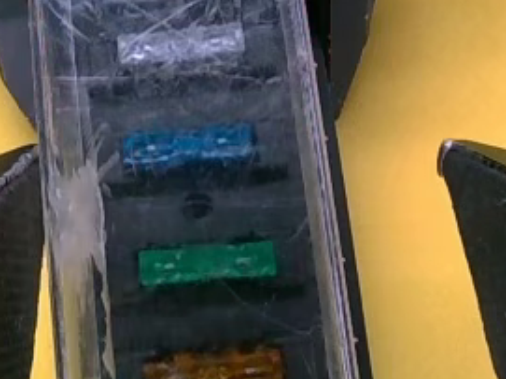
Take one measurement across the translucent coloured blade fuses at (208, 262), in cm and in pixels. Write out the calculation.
Physical span ≈ 2.0 cm
Opposite edges: (139, 269), (275, 257)
Apparent span = sqrt((275 - 139)^2 + (269 - 257)^2) = 137 px
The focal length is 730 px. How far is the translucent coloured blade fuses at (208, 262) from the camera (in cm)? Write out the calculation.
Depth = focal length * physical span / apparent span = 730 * 2.0 / 137 = 10.7 cm
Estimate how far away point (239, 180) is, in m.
0.109
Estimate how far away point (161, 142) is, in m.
0.110
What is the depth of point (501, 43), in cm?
14.7
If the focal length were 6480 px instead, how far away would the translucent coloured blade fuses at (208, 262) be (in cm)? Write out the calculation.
Depth = focal length * physical span / apparent span = 6480 * 2.0 / 137 = 94.6 cm
